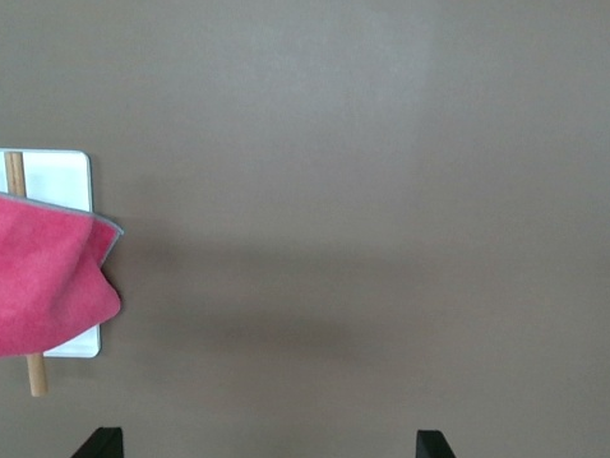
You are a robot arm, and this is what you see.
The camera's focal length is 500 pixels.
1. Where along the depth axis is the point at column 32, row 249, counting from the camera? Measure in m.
0.46
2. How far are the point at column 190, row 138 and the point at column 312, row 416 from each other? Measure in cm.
36
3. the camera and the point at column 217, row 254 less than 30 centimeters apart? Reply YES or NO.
NO
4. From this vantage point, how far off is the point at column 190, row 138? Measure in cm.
54
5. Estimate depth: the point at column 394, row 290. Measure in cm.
57
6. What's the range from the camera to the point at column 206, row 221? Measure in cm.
56
